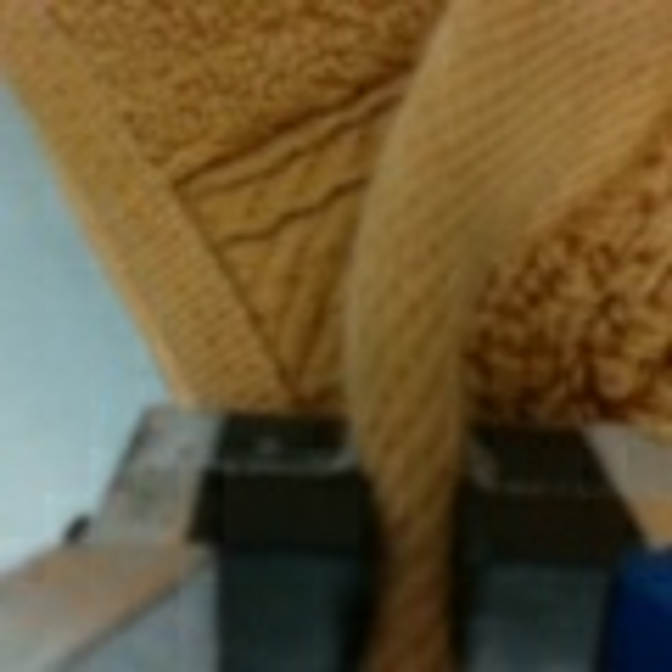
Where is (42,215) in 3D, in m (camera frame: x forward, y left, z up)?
(0.158, 0.059, 0.027)

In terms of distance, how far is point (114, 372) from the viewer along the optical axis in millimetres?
180

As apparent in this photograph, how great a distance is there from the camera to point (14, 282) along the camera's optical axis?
6.35 inches

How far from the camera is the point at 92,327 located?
6.80 inches

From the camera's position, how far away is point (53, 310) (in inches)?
6.59

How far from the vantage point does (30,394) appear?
178 mm

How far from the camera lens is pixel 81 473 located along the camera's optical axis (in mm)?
194

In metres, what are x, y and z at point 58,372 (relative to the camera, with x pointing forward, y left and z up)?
(0.176, 0.063, -0.002)

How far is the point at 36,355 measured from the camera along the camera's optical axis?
0.172 meters

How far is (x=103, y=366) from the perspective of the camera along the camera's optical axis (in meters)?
0.178

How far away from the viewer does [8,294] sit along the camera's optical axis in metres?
0.162
